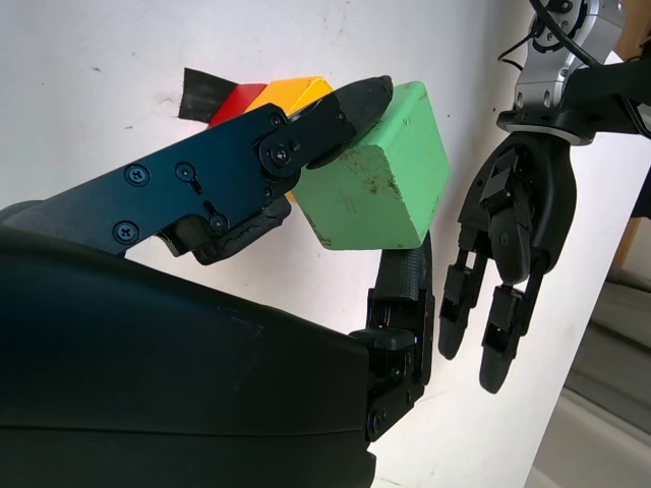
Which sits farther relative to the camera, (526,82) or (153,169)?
(526,82)

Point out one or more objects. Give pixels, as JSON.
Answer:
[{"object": "green block", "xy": [381, 179]}]

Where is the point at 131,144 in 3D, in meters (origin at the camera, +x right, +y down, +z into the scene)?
(-0.120, -0.060, 0.236)

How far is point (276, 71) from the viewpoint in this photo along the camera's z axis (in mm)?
268

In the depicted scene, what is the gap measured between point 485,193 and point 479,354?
1.062 feet

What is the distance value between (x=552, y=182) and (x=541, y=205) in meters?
0.02

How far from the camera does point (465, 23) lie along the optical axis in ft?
1.11

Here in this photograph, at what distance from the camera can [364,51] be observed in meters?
0.30

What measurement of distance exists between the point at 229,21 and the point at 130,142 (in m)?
0.10

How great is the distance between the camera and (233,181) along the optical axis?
3.37 inches

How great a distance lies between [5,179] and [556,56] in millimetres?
356

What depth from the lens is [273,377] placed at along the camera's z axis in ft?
0.23

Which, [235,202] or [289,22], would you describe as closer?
[235,202]

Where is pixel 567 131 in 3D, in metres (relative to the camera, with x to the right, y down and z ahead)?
(0.167, -0.081, 0.284)

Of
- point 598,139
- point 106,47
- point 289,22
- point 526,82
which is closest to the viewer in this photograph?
point 106,47

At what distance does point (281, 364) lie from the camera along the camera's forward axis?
0.07 meters

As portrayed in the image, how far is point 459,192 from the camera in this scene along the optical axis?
1.334ft

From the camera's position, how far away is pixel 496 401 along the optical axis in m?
0.60
